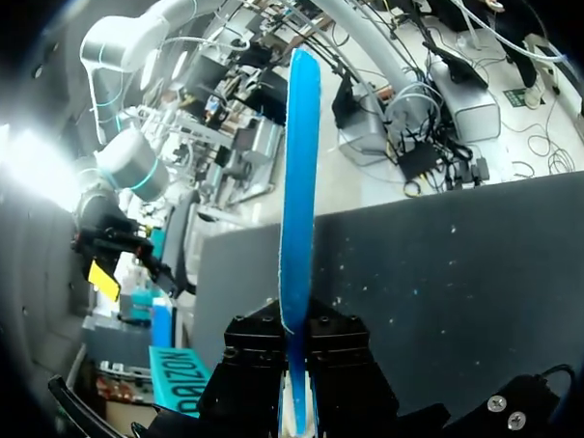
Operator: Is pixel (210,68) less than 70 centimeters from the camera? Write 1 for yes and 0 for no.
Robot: 0
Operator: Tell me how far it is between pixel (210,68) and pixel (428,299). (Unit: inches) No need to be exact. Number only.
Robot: 86
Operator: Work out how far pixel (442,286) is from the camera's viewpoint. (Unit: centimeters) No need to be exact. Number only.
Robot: 13
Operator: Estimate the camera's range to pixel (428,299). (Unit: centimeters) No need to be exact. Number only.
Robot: 14
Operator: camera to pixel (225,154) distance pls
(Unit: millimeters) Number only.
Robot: 2217
